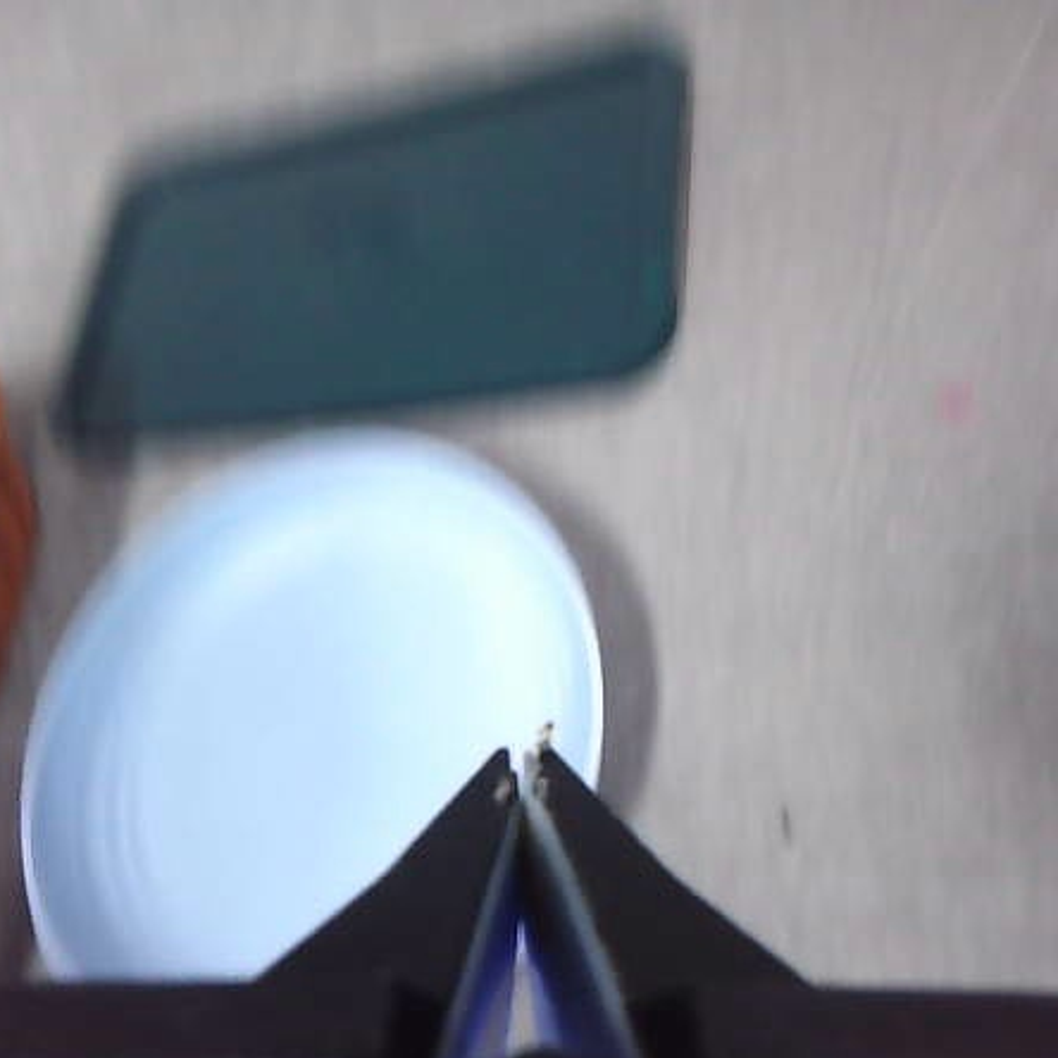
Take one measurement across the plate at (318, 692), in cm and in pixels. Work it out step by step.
Actual span ≈ 19.6 cm
Opposite edges: (22, 843), (561, 543)
Apparent span = sqrt((561 - 22)^2 + (843 - 543)^2) = 617 px
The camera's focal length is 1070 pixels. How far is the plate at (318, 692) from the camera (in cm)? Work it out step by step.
Depth = focal length * actual span / apparent span = 1070 * 19.6 / 617 = 34.0 cm
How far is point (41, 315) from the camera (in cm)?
48.7
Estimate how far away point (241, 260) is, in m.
0.441
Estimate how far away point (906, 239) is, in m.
0.341
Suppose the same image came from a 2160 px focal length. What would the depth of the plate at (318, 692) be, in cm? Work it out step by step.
Depth = focal length * actual span / apparent span = 2160 * 19.6 / 617 = 68.6 cm
